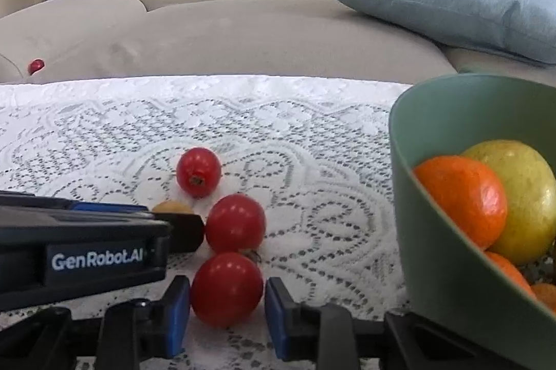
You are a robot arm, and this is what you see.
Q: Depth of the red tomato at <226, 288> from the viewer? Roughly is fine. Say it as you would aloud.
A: one hundred thirty-four millimetres
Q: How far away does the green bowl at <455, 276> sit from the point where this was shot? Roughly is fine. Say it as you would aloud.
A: eighty-six millimetres
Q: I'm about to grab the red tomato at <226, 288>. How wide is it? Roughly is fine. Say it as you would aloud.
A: twenty-five millimetres
